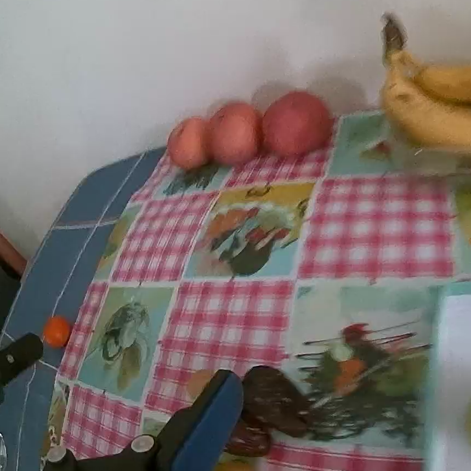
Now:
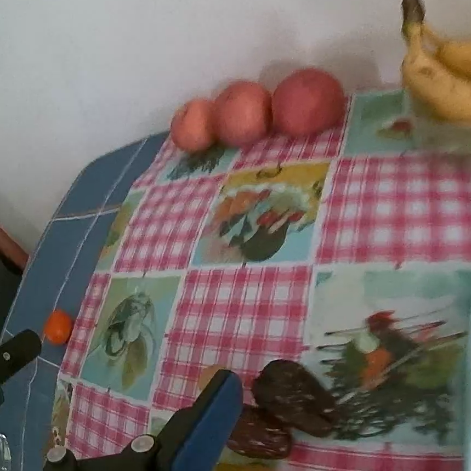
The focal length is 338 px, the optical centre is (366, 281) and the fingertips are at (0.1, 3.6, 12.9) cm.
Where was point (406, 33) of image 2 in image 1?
[387, 59]
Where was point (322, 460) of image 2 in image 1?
[298, 459]
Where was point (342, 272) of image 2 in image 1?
[322, 286]
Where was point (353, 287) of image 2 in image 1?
[332, 300]
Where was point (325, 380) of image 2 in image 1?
[302, 386]
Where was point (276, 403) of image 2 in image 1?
[256, 404]
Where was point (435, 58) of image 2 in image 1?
[413, 84]
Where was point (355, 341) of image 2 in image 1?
[331, 351]
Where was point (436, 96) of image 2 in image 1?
[412, 121]
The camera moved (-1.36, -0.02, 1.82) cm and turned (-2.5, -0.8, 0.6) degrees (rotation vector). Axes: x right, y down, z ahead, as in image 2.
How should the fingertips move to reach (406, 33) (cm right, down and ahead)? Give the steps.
Same point in image 1: (387, 59)
Lens distortion: too large to triangulate
Depth by eye ≈ 22.3 cm
Right of the camera ≈ 3.3 cm
Down from the camera ≈ -20.6 cm
Offset = (right, down, depth) - fingertips = (3.3, -20.6, 22.3) - (0.1, 3.6, 12.9) = (3.2, -24.2, 9.4) cm
Would the fingertips close on that exact spot? no
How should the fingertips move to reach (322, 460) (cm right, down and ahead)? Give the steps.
Same point in image 1: (298, 459)
Lens distortion: too large to triangulate
Depth by eye ≈ 18.3 cm
Right of the camera ≈ -2.6 cm
Down from the camera ≈ 10.9 cm
Offset = (right, down, depth) - fingertips = (-2.6, 10.9, 18.3) - (0.1, 3.6, 12.9) = (-2.7, 7.3, 5.4) cm
Would the fingertips close on that exact spot? no
